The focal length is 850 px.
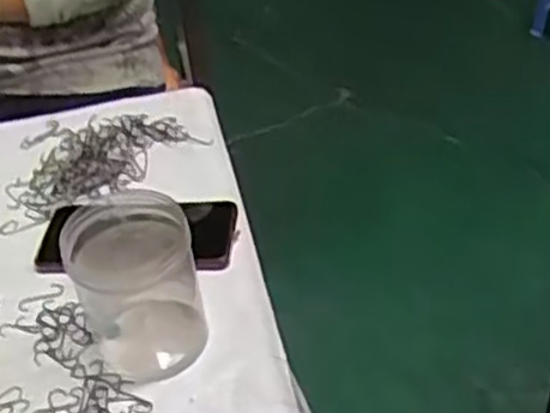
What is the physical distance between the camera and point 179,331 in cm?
67.4

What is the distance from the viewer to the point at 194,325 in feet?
2.219

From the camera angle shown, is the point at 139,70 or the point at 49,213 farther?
the point at 139,70

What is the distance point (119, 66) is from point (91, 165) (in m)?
0.255

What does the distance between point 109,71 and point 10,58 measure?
117 millimetres

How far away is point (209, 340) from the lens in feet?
2.188

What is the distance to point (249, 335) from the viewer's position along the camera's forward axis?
66.5 centimetres

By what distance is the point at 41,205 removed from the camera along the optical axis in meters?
0.805

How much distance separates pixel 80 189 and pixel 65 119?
12.5 centimetres

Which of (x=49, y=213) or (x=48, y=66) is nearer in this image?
(x=49, y=213)

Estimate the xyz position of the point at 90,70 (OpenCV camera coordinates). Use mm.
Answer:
(-225, -166, 1048)

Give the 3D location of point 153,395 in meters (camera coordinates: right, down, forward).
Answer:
(-0.089, 0.139, 0.622)

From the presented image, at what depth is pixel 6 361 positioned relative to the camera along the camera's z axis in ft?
2.156

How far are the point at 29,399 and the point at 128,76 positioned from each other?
1.764ft

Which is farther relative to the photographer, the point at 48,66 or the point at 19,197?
the point at 48,66

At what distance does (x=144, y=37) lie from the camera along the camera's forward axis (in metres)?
1.073

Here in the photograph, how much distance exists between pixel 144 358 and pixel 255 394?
0.103 m

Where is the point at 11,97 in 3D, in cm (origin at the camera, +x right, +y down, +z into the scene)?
(-32.5, -13.3, 106.0)

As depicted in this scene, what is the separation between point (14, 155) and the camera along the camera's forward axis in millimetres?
862

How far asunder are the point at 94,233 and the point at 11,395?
13.4 cm

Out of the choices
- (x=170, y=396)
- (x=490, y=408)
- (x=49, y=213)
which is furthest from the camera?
(x=490, y=408)

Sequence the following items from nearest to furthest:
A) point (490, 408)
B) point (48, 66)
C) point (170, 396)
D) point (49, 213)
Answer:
point (170, 396)
point (49, 213)
point (48, 66)
point (490, 408)

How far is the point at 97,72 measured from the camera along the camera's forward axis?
1.053 metres
